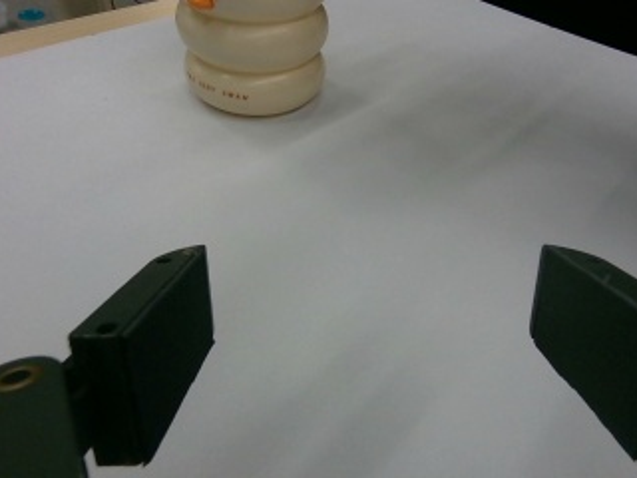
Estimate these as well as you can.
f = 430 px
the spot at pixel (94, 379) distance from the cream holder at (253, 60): 9.7 inches
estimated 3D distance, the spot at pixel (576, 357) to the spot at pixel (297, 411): 4.6 inches
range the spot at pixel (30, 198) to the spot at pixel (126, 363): 8.9 inches
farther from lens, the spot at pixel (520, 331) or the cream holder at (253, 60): the cream holder at (253, 60)
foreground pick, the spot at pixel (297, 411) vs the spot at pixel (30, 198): the spot at pixel (297, 411)
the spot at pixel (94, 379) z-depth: 2.7 inches
